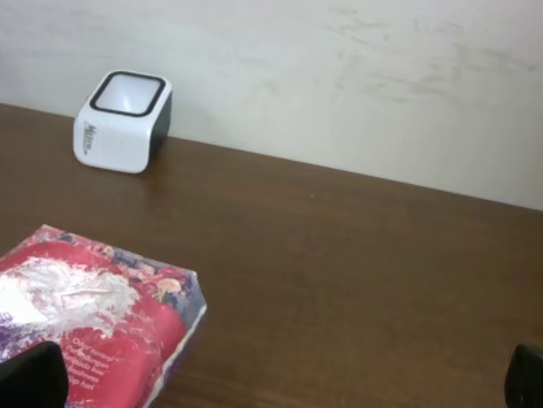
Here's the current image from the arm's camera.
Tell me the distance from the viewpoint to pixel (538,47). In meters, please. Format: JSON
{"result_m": 0.523}
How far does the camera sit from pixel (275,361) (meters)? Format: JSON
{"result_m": 0.310}
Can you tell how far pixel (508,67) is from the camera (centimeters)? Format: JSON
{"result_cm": 53.7}
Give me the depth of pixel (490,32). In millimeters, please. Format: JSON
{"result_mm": 521}
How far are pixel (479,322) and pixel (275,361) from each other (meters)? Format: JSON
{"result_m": 0.195}
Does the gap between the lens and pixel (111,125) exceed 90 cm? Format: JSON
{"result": false}
